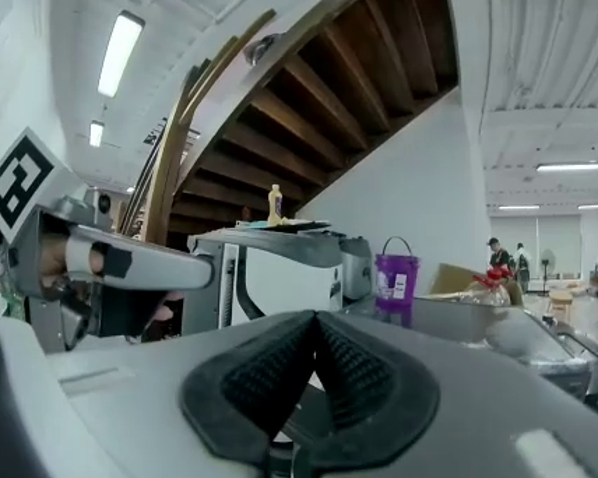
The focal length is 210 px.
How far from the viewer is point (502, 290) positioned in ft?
2.280

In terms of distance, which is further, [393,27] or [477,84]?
[477,84]

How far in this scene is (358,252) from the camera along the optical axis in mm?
1432

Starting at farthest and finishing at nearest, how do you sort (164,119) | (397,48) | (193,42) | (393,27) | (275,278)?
(164,119)
(193,42)
(397,48)
(393,27)
(275,278)

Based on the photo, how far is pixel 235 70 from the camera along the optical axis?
1118 mm

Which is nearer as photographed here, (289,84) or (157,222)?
(289,84)

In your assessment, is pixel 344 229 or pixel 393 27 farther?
pixel 344 229

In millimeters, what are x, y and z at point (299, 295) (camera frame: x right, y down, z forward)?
(1, 200, 744)

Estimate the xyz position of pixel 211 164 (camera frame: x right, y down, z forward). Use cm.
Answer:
(-61.7, -50.5, 136.2)

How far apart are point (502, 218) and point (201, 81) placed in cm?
632.0

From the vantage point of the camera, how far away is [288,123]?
124.6cm

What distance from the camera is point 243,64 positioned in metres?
1.090

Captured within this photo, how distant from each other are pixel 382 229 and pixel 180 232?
5.959ft

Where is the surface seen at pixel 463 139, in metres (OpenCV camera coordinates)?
(1.390, -0.811, 1.345)

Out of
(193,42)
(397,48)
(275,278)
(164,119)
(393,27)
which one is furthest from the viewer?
(164,119)

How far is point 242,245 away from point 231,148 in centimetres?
93.6

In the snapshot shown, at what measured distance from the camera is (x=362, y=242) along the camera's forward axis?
149.3cm

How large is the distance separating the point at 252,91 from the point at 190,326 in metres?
1.202

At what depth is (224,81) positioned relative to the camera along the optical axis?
1.185 m

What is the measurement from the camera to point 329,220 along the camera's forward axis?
2040 millimetres

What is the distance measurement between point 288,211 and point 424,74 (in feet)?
5.893

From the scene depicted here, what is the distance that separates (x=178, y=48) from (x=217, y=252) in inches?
78.44

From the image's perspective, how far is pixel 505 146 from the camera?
2.016 m
